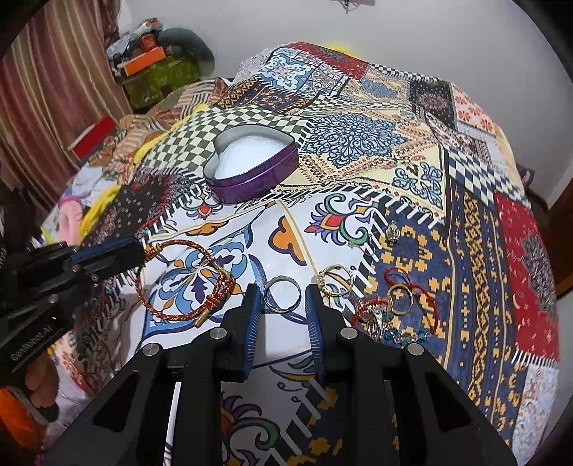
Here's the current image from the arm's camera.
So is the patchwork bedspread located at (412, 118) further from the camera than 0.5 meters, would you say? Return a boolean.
False
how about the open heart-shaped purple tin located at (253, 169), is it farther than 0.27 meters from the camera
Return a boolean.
False
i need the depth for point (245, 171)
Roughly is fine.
Roughly 0.20 meters.
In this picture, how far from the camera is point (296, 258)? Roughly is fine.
Roughly 0.14 meters.
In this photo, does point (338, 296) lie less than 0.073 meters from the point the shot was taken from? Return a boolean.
False
